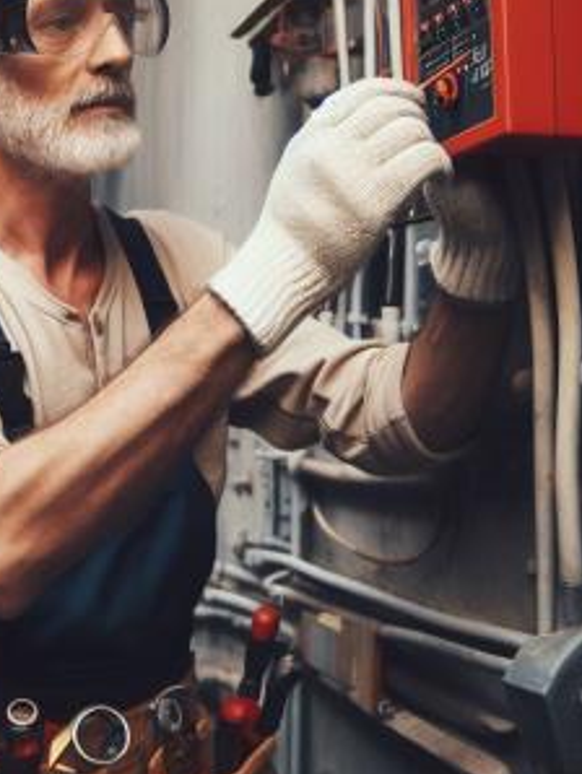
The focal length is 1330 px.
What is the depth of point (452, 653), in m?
1.659
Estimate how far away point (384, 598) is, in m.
1.806
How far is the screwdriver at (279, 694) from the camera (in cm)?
168.2
